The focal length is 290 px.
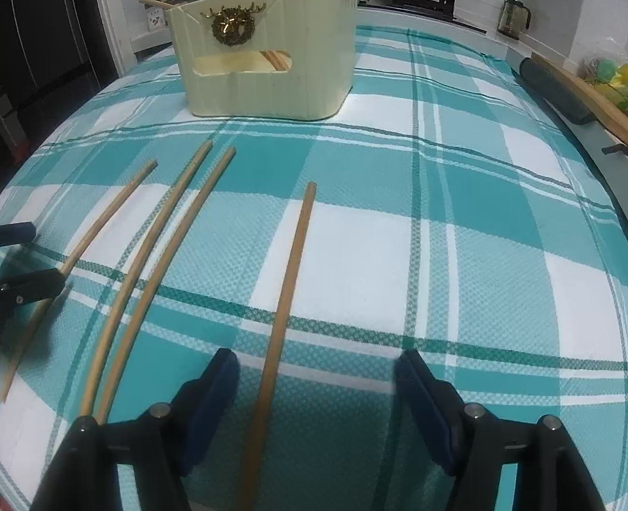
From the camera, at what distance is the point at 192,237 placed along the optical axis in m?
0.161

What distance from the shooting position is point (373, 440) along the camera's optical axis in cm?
9.8

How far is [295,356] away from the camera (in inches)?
4.74

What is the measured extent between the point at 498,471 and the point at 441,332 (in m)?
0.084

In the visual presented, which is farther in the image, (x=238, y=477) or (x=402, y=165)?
(x=402, y=165)

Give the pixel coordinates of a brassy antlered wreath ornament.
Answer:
(234, 26)

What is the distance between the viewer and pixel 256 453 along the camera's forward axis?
0.314ft

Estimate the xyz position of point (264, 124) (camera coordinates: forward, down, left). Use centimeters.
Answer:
(23.1, -11.5, 4.3)

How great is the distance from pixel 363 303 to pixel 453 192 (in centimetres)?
10.9

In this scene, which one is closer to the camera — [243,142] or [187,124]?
[243,142]

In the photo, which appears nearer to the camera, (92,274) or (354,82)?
(92,274)

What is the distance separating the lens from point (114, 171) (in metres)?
0.211

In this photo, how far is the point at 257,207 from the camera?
17.2 centimetres

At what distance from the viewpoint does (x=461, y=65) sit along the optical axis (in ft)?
1.231

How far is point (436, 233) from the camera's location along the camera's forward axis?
6.21 inches

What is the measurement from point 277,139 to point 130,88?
1.246 feet

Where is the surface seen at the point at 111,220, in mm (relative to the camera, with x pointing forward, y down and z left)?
(172, -28, 149)

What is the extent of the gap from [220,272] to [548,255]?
209mm
